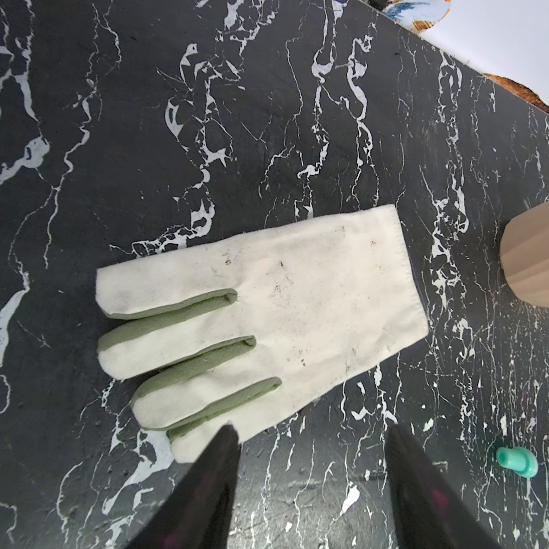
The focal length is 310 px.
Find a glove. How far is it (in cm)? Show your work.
Position in the image: (266, 314)
Opposite edges: (109, 374), (418, 293)
Size in pixels = √((418 − 109)² + (374 − 293)²) = 319 px
True size ≈ 25.7 cm
Depth = focal length × true size / size in pixels = 310 × 25.7 / 319 = 25.0 cm
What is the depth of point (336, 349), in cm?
25.8
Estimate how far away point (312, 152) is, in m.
0.282
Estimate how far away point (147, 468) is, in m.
0.198
